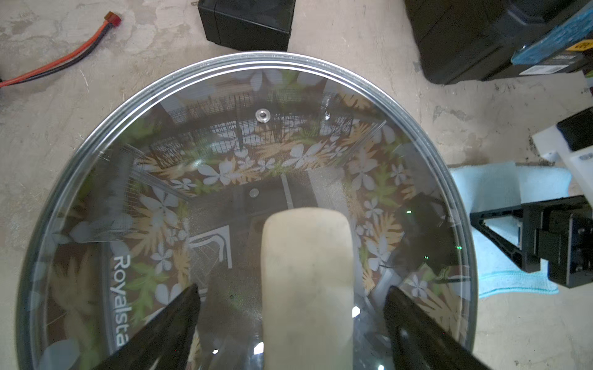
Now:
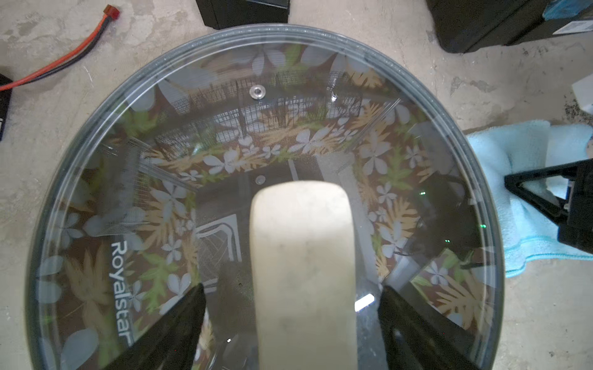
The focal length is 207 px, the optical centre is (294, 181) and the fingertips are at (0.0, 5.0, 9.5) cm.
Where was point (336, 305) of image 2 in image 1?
[337, 320]
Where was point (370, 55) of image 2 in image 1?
[364, 86]
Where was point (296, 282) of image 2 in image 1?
[302, 301]
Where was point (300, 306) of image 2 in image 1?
[305, 322]
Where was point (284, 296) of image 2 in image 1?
[291, 313]
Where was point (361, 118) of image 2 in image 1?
[351, 136]
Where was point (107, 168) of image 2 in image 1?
[99, 174]
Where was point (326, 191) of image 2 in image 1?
[331, 219]
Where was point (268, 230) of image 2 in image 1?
[278, 253]
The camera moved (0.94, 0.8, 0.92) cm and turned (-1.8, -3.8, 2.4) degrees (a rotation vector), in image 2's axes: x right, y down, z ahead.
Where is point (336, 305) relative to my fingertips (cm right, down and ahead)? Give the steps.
Match in image 1: (337, 320)
Lens distortion: small
Without the rotation = (337, 320) rotated by (1.8, 3.8, -2.4) degrees = (356, 311)
Shift in x = 356 - 336 = 20 px
Pixels from centre = 356 - 294 = 62 px
Depth = (focal length * move right - pixels from centre * move ahead) / shift = (207 * 0.94 - 62 * 0.92) / 20 = (194.58 - 57.04) / 20 = 137.54 / 20 = 6.9 cm
Right of the camera: about 1.4 cm
Down from the camera: about 3.9 cm
Offset = (right, down, depth) - fingertips = (1.4, 3.9, 6.9) - (0.0, 5.0, 9.5) = (1.4, -1.1, -2.6) cm
Between the fingers? no
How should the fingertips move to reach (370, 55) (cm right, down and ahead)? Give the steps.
Match in image 1: (364, 86)
Lens distortion: small
Without the rotation = (364, 86) rotated by (1.8, 3.8, -2.4) degrees = (377, 72)
Shift in y = 72 - 55 = 17 px
Pixels from centre = 72 - 181 = -109 px
Depth = (focal length * move down - pixels from centre * move ahead) / shift = (207 * 0.8 - (-109) * 0.92) / 17 = (165.6 - (-100.28)) / 17 = 265.88 / 17 = 15.6 cm
Right of the camera: about 5.7 cm
Down from the camera: about -8.9 cm
Offset = (right, down, depth) - fingertips = (5.7, -8.9, 15.6) - (0.0, 5.0, 9.5) = (5.7, -13.9, 6.1) cm
Between the fingers? no
